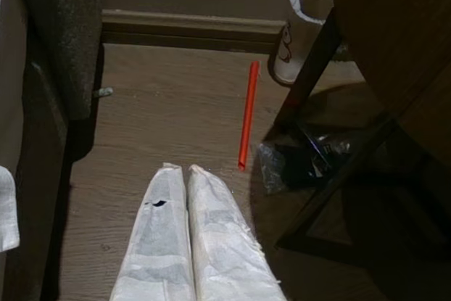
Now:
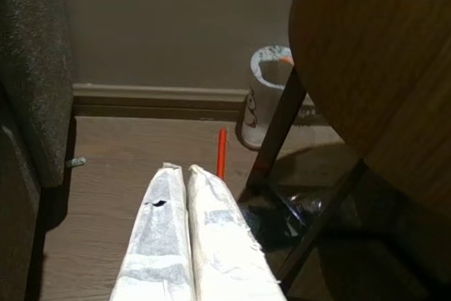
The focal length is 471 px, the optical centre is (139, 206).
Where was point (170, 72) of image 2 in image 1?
[203, 0]
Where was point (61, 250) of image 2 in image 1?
[87, 181]
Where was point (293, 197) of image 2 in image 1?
[321, 138]
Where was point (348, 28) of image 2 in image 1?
out of view
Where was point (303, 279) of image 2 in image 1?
[323, 220]
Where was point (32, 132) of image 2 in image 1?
[60, 67]
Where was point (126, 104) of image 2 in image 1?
[156, 33]
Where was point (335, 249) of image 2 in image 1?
[359, 192]
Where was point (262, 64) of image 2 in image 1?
out of view
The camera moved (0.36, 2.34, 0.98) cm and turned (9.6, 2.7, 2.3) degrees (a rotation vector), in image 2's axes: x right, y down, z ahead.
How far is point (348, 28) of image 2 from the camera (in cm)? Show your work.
Match in image 1: out of view, so can't triangulate
Depth ≈ 33.3 cm
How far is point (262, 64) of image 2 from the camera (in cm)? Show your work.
Match in image 1: out of view, so can't triangulate
Depth ≈ 79.2 cm
